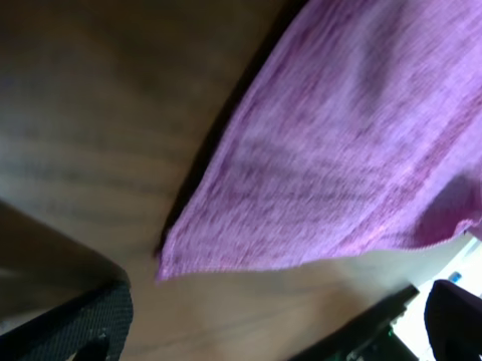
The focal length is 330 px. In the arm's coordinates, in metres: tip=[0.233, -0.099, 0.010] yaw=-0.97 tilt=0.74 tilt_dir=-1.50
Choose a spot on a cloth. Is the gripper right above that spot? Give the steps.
Cloth: at (352, 150)
Spot straight below the gripper: (228, 243)
Error right in the image ≈ 0.058 m
Error up in the image ≈ 0.010 m
Image right, in the arm's axes = (cos(yaw), sin(yaw)) = (cos(-0.97), sin(-0.97)) = (0.565, -0.825)
Image up, in the arm's axes = (-sin(yaw), cos(yaw)) = (0.825, 0.565)
Move = error right · image right + error up · image up = 0.058 · (0.565, -0.825) + 0.010 · (0.825, 0.565) = (0.041, -0.042) m
New position = tip + move = (0.233, -0.099) + (0.041, -0.042) = (0.274, -0.141) m
Distance to move = √(0.041² + (-0.042)²) = 0.059 m
Lined up (within 0.02 m)? 0.059 ≥ 0.02, so no
